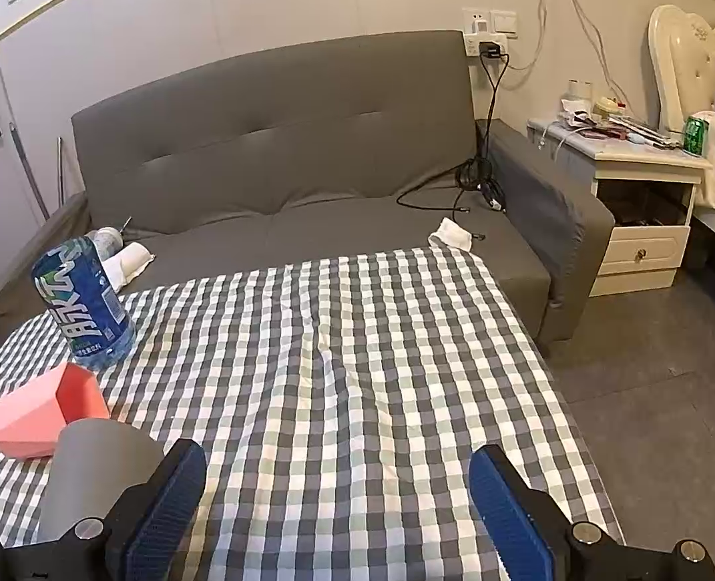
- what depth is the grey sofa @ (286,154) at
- Its depth is about 1053 mm.
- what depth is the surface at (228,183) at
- Its depth is about 1075 mm.
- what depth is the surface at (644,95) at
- Its depth is about 1084 mm.
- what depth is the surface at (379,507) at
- Its depth is about 198 mm.
